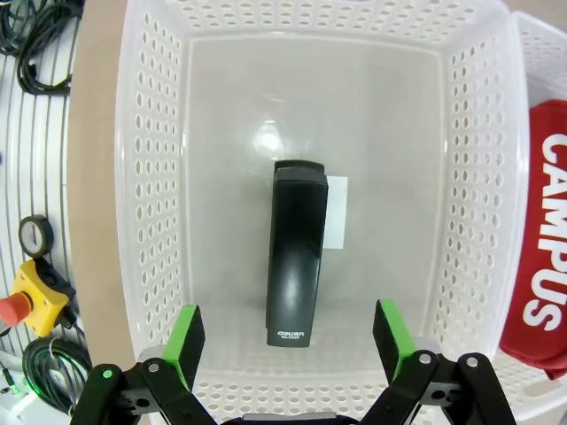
nearest pick (the white label seen at <337, 212>, the stapler seen at <296, 251>) - the stapler
true distance point <551, 270> to the stapler seen at <296, 251> - 19.8 cm
point <328, 110> farther than point <159, 41> by - 4.7 cm
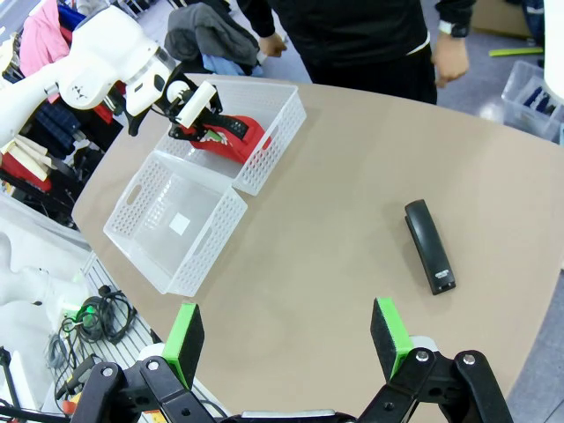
nearest pick (point <262, 115>, the stapler seen at <429, 246>) - the stapler seen at <429, 246>
true distance the stapler seen at <429, 246> to point <122, 36> - 52.9 cm
point <487, 24> farther than point <136, 200> by - 82.3 cm
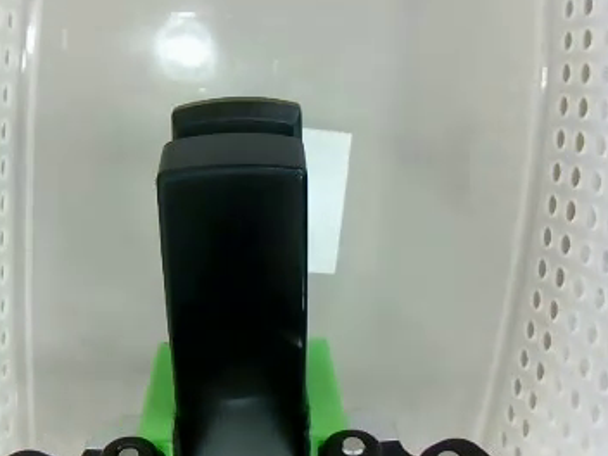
nearest pick (point <18, 356>, the stapler seen at <235, 332>) - the stapler seen at <235, 332>
true distance the stapler seen at <235, 332> to point <76, 289> - 12.0 cm
point <318, 94> farther than point <201, 415> by - 9.2 cm
